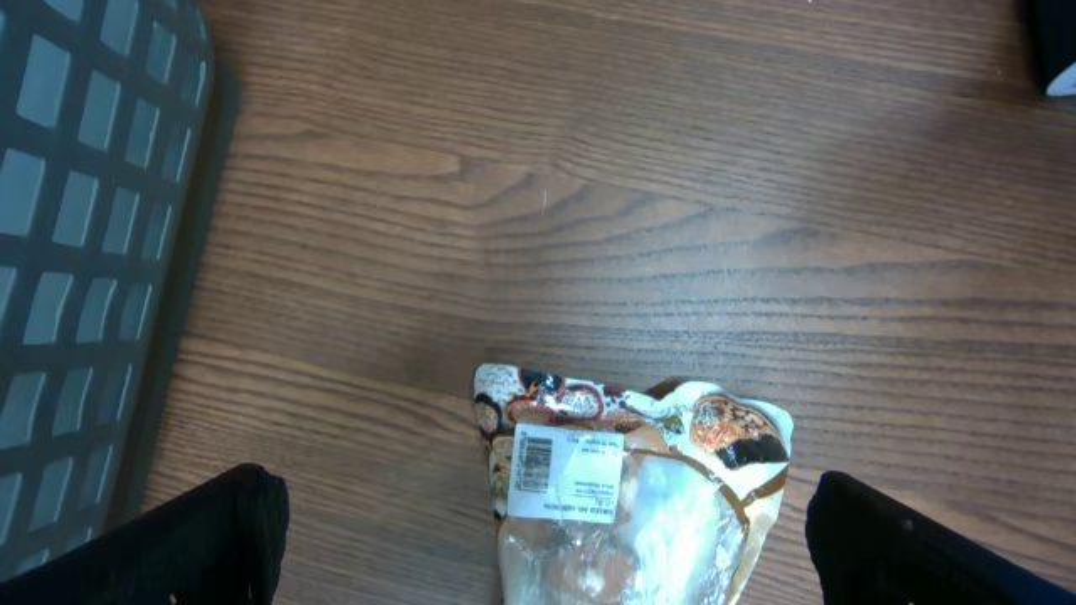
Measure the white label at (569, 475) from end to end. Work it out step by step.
Real size ≈ 4.9 cm
Endpoints: (511, 469), (619, 481)
Size in the image = √((619 − 511)² + (481 − 469)²) = 109 px
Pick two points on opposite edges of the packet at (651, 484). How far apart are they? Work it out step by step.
Real size ≈ 13.2 cm
Endpoints: (490, 484), (782, 484)
Size in the image = 782 − 490 = 292 px
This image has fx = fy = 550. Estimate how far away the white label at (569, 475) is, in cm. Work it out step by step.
Depth = focal length × real size ÷ size in the image = 550 × 4.9 ÷ 109 = 24.7 cm
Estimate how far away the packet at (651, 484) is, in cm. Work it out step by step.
Depth = focal length × real size ÷ size in the image = 550 × 13.2 ÷ 292 = 24.9 cm
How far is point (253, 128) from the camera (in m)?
0.29
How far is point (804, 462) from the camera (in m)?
0.27
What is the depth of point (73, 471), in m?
0.22
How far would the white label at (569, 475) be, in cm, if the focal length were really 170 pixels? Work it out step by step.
Depth = focal length × real size ÷ size in the image = 170 × 4.9 ÷ 109 = 7.6 cm
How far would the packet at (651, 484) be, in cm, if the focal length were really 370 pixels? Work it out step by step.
Depth = focal length × real size ÷ size in the image = 370 × 13.2 ÷ 292 = 16.7 cm
